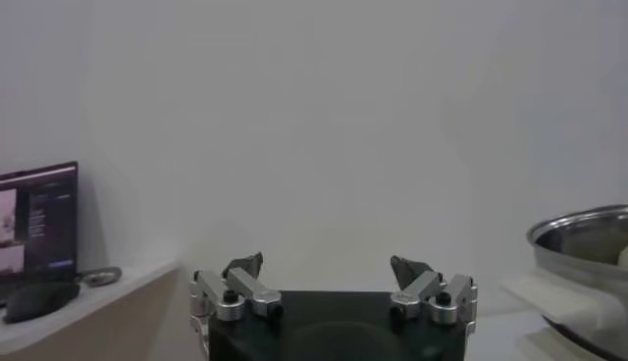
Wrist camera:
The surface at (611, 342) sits 0.24 metres from the camera.
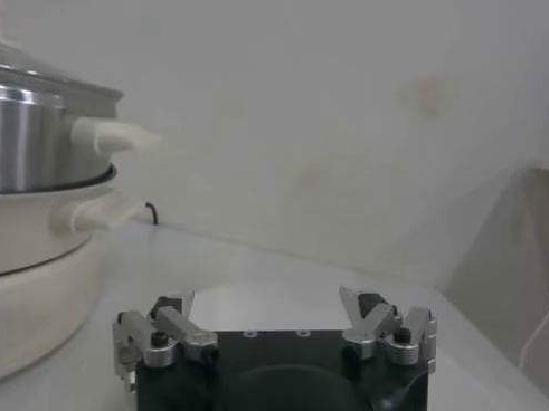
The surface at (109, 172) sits 0.31 metres from the camera.
